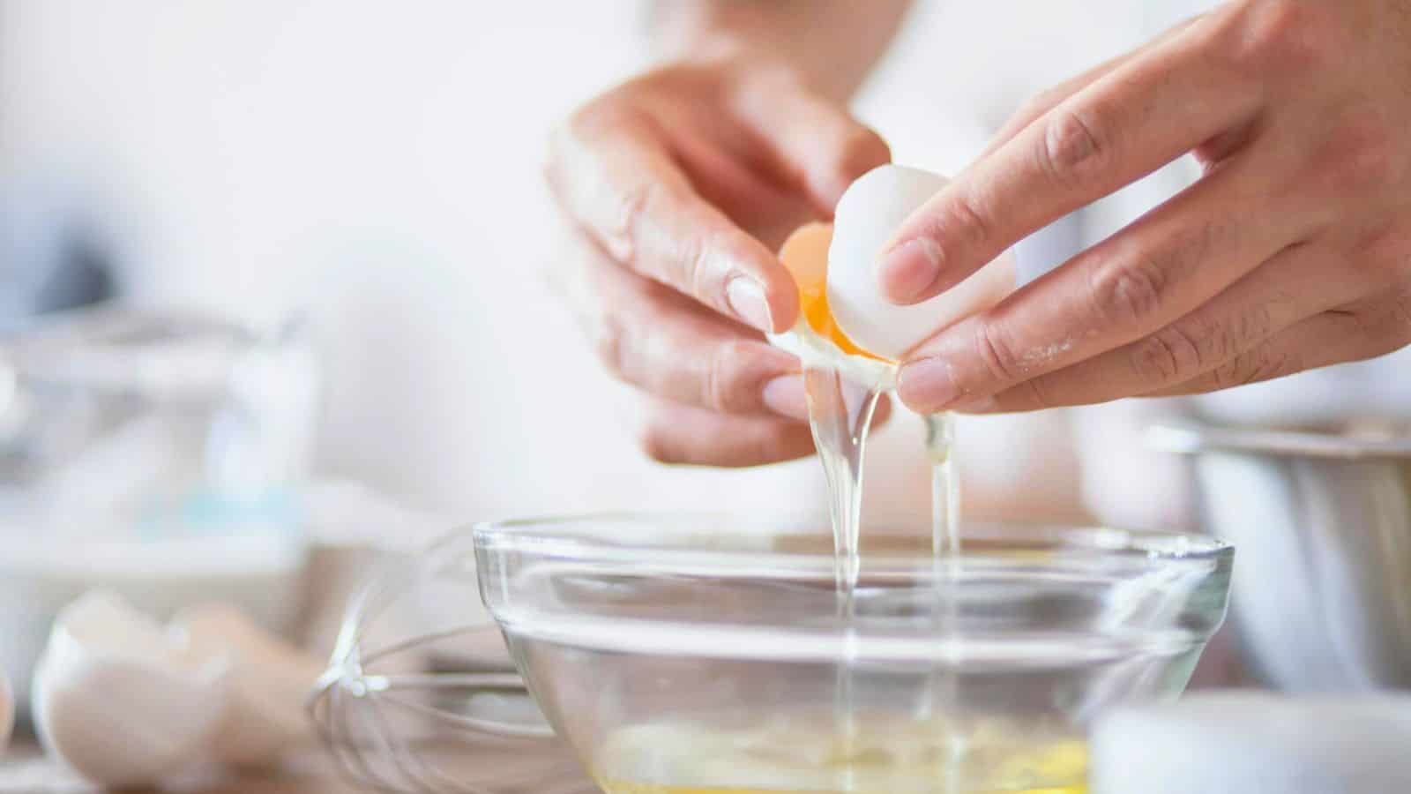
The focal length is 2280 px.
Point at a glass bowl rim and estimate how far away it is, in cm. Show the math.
Position in the image: (752, 561)
Edges: (453, 533), (1232, 550)
Size in the image = √((1232 − 453)² + (550 − 533)²) = 779 px
Actual size ≈ 18.0 cm
Distance = focal length × actual size / size in the image = 2280 × 18.0 / 779 = 52.7 cm
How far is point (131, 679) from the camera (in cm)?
63.4
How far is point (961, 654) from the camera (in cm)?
47.8
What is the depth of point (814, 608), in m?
0.489
